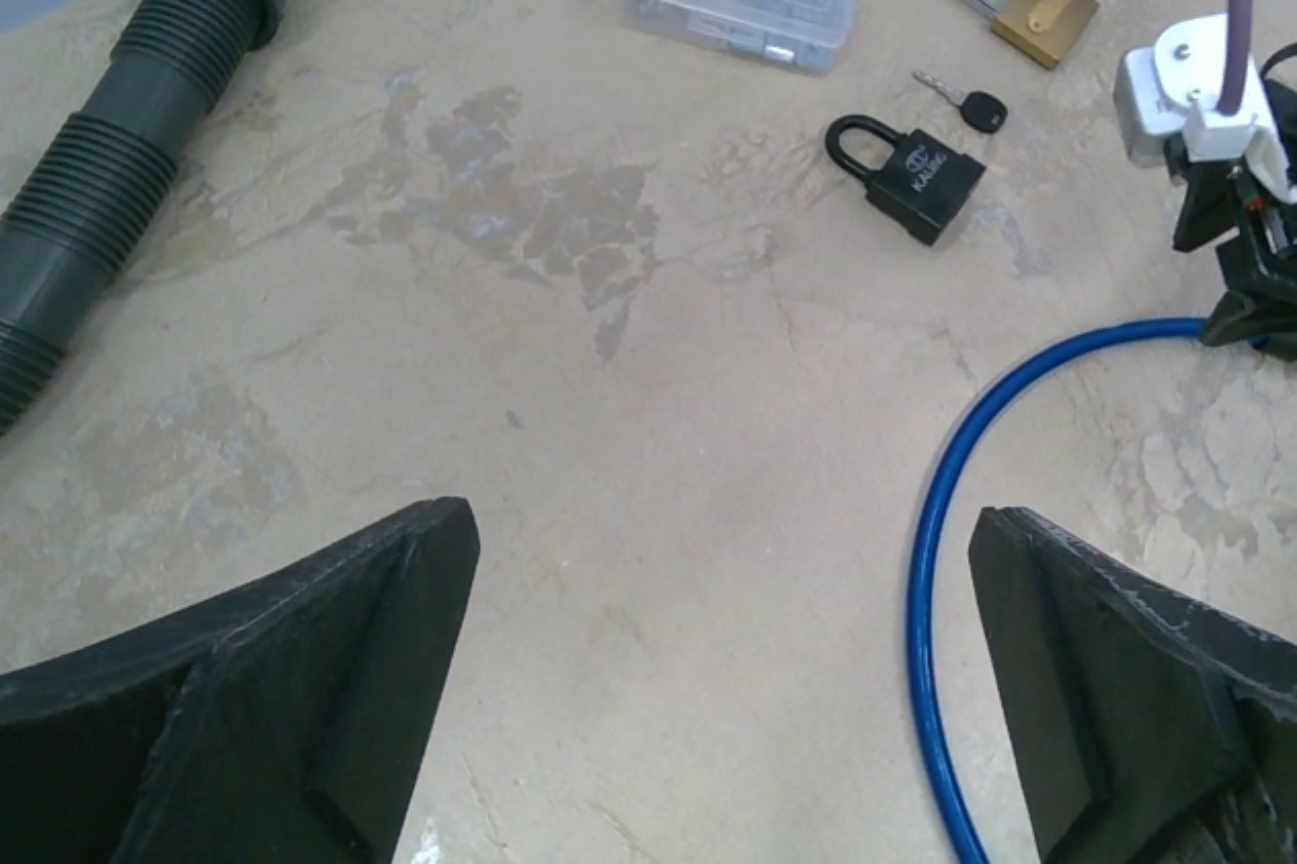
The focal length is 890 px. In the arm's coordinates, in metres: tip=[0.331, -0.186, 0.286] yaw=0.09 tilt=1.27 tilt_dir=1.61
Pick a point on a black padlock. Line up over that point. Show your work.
Black padlock: pixel (918, 177)
Spot straight below the gripper: (654, 681)
Error right in the picture ~ 0.130 m
Error up in the picture ~ 0.265 m
Picture right, in the arm's axes = (cos(yaw), sin(yaw)) = (cos(0.09), sin(0.09)) = (0.996, 0.090)
Picture up, in the arm's axes = (-sin(yaw), cos(yaw)) = (-0.090, 0.996)
Move = error right * picture right + error up * picture up = 0.130 * (0.996, 0.090) + 0.265 * (-0.090, 0.996) = (0.106, 0.276) m
New position = tip + move = (0.331, -0.186) + (0.106, 0.276) = (0.437, 0.090) m
Length of the move = sqrt(0.106**2 + 0.276**2) = 0.296 m
Lined up before moving (within 0.02 m)? 0.296 >= 0.02, so no
